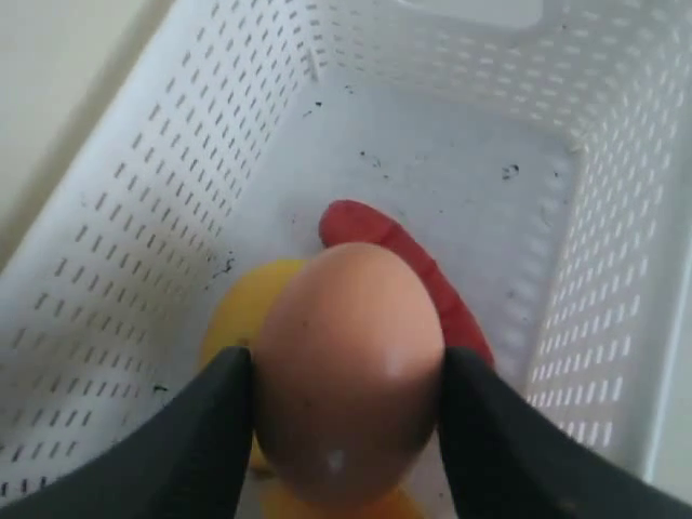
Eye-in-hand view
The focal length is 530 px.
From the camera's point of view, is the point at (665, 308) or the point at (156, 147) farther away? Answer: point at (156, 147)
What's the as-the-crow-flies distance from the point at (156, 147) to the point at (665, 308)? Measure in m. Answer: 0.139
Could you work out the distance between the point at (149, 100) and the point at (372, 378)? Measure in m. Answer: 0.101
